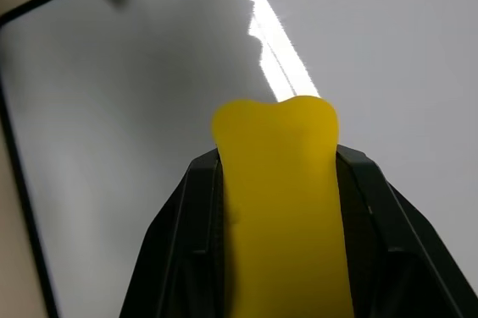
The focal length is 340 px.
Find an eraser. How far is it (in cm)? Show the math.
Location: (279, 181)
Edges: (227, 220), (340, 210)
Size in pixels = sqrt((340 - 227)^2 + (220 - 210)^2) = 113 px
Actual size: about 2.8 cm
Depth = focal length * actual size / size in pixels = 340 * 2.8 / 113 = 8.4 cm
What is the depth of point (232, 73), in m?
0.128
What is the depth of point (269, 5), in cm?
13.1
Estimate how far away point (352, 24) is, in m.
0.128
